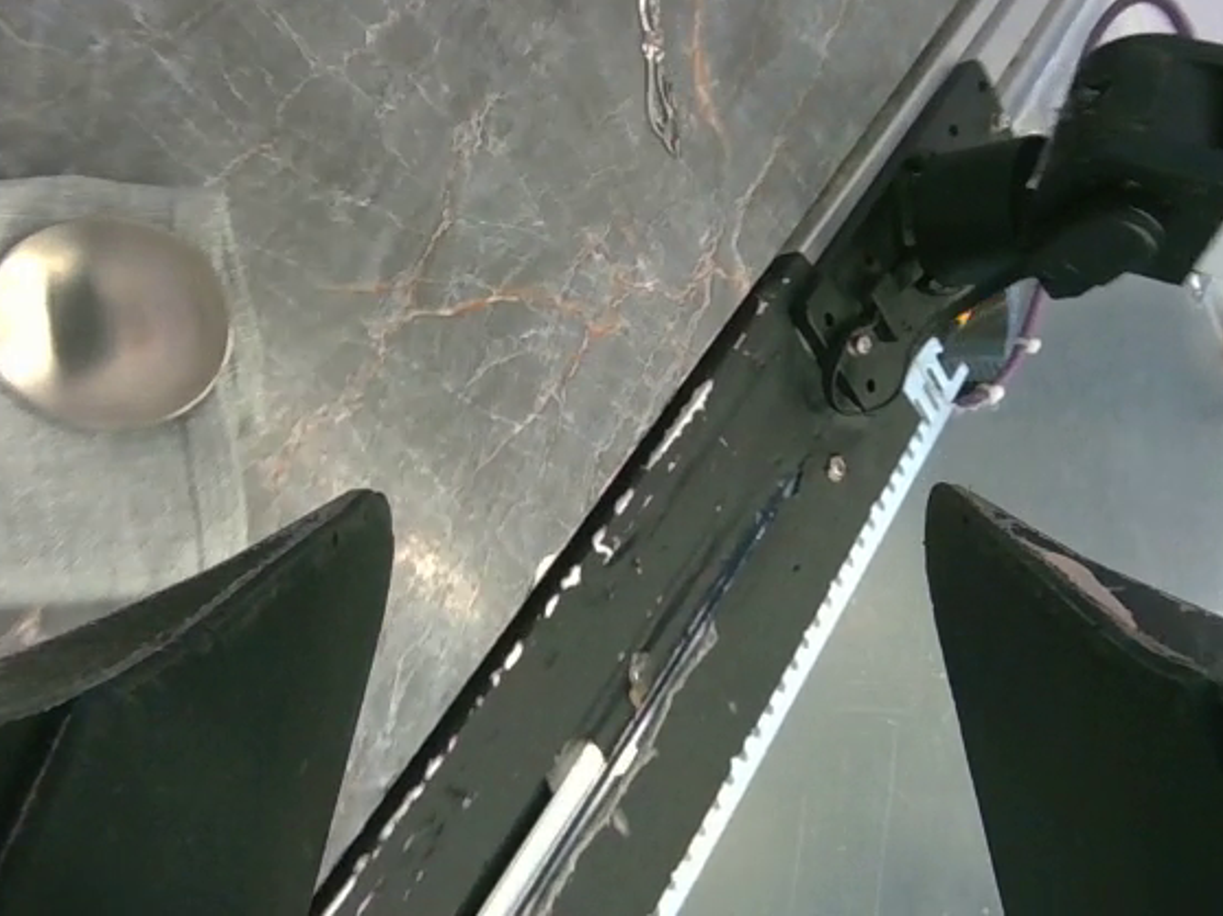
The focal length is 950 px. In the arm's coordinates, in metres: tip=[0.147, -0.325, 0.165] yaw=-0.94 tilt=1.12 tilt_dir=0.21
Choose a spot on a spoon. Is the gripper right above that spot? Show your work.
Spoon: at (93, 323)
Where the gripper would land: (306, 494)
Error right in the picture: about -0.059 m
Error up in the picture: about 0.040 m
Picture right, in the arm's axes = (cos(yaw), sin(yaw)) = (cos(-0.94), sin(-0.94)) = (0.590, -0.808)
Picture up, in the arm's axes = (-sin(yaw), cos(yaw)) = (0.808, 0.590)
Move = error right * picture right + error up * picture up = -0.059 * (0.590, -0.808) + 0.040 * (0.808, 0.590) = (-0.002, 0.071) m
Target = tip + move = (0.147, -0.325) + (-0.002, 0.071) = (0.145, -0.254) m
Distance to move = sqrt((-0.002)^2 + 0.071^2) = 0.071 m
Lined up (within 0.02 m)? 0.071 >= 0.02, so no
